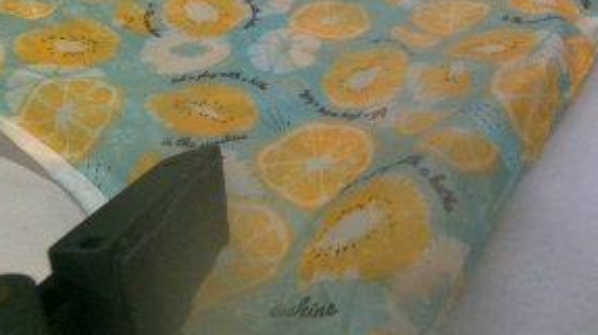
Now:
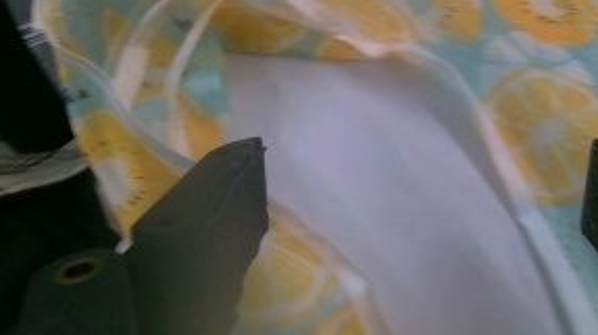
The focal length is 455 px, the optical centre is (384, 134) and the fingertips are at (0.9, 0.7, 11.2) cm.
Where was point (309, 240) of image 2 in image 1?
out of view
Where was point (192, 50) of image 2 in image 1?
out of view
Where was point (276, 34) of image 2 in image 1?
out of view
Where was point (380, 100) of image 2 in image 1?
out of view
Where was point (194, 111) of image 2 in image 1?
out of view
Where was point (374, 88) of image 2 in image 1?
out of view
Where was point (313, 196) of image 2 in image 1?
out of view
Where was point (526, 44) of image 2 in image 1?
[46, 69]
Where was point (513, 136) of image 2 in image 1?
[44, 129]
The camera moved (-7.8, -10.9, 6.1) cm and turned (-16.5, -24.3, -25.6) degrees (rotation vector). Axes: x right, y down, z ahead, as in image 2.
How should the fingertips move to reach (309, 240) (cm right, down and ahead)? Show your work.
Match in image 1: out of view, so can't triangulate
Depth by eye ~ 14.8 cm
Right of the camera = (x - centre x) * depth / focal length = (309 - 384) * 14.8 / 455 = -2.4 cm
Down from the camera = (y - centre y) * depth / focal length = (240 - 134) * 14.8 / 455 = 3.4 cm
Offset = (right, down, depth) - fingertips = (-2.4, 3.4, 14.8) - (0.9, 0.7, 11.2) = (-3.3, 2.7, 3.6) cm
Between the fingers? no
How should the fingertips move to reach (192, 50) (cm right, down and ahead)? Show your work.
Match in image 1: out of view, so can't triangulate
Depth by eye ~ 17.3 cm
Right of the camera = (x - centre x) * depth / focal length = (192 - 384) * 17.3 / 455 = -7.3 cm
Down from the camera = (y - centre y) * depth / focal length = (50 - 134) * 17.3 / 455 = -3.2 cm
Offset = (right, down, depth) - fingertips = (-7.3, -3.2, 17.3) - (0.9, 0.7, 11.2) = (-8.2, -3.9, 6.1) cm
Between the fingers? no
